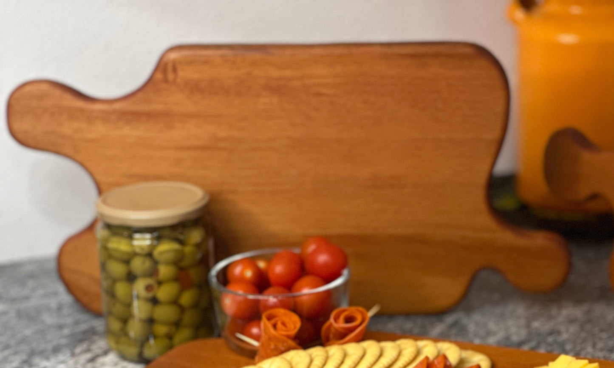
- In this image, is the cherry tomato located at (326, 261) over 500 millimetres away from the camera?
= Yes
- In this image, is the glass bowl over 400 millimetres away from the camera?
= Yes
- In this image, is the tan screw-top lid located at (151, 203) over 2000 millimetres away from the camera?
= No
